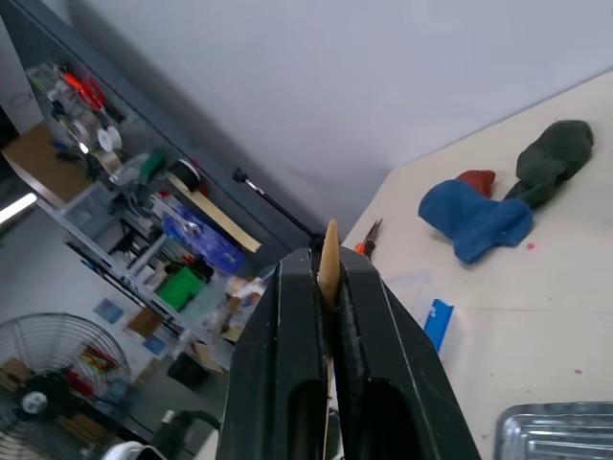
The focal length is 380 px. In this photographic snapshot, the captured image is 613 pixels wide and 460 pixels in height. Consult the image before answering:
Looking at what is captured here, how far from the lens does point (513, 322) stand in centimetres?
36.3

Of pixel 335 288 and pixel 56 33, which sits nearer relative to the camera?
pixel 335 288

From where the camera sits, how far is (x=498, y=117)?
690mm

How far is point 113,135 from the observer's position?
125.3cm

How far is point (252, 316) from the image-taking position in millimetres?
71

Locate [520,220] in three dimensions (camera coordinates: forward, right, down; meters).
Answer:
(0.437, 0.257, -0.011)

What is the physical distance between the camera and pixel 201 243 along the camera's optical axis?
1476 millimetres

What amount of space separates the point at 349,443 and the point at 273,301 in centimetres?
2.8

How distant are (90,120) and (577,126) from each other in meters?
1.367

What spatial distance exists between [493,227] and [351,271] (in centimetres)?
42.8

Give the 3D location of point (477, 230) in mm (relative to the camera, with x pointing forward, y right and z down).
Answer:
(462, 218, 0)

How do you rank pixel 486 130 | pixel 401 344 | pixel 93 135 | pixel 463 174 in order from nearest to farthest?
pixel 401 344 → pixel 463 174 → pixel 486 130 → pixel 93 135

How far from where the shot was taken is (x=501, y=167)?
575mm

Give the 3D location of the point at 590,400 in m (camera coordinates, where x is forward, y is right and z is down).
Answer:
(0.261, 0.203, 0.119)

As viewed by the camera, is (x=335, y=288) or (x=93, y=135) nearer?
(x=335, y=288)

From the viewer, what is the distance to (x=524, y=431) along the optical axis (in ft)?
0.902

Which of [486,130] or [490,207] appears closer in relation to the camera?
[490,207]

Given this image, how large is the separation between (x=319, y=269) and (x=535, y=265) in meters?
0.394

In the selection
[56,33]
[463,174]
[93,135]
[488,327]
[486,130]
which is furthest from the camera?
[93,135]

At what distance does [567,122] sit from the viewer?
46.8cm

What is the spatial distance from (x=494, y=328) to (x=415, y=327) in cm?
36.2

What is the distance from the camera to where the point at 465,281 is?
45.7cm

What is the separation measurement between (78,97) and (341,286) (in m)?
1.428
